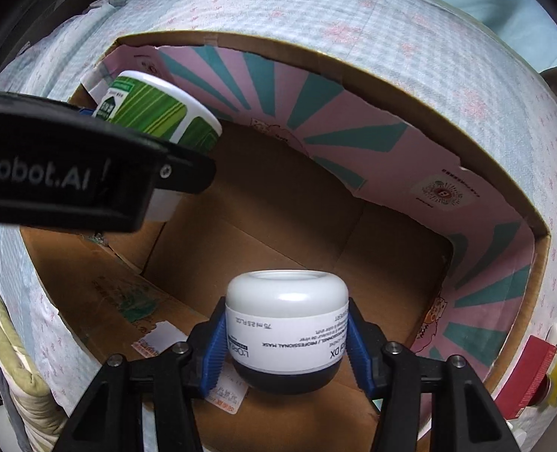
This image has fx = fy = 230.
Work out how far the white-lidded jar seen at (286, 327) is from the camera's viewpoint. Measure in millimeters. Depth: 78 mm.
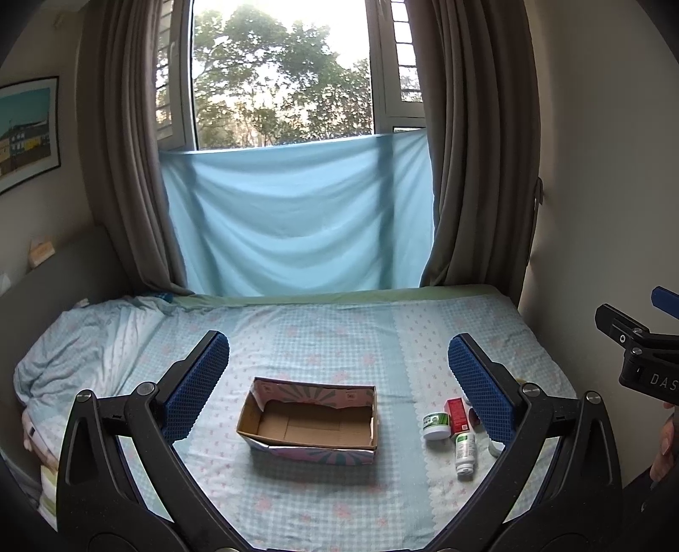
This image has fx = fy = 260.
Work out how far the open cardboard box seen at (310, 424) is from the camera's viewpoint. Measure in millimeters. Depth: 589 mm.
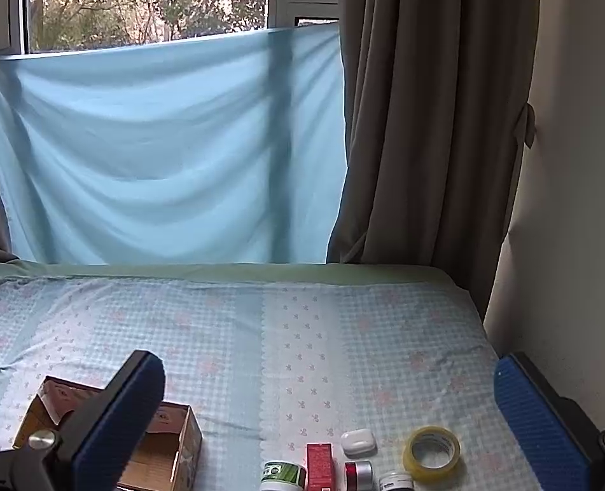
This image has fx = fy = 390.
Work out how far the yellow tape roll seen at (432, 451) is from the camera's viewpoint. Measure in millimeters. Depth: 589 mm.
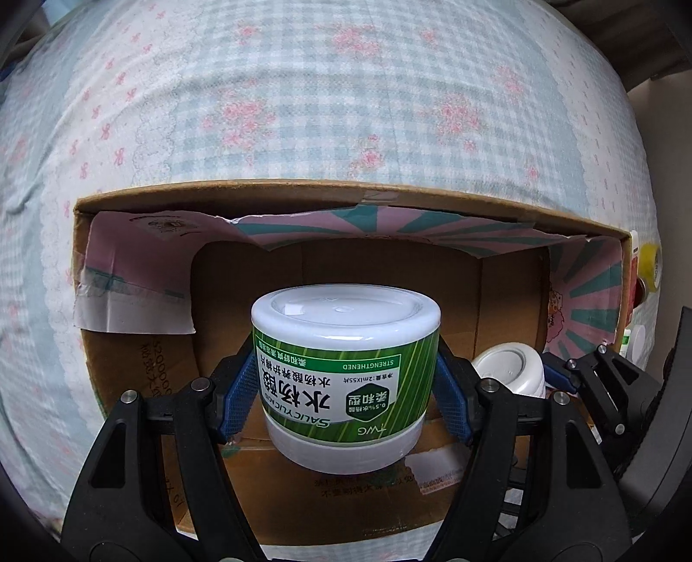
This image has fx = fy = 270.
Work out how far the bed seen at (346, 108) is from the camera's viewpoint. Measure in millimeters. Depth: 168 mm.
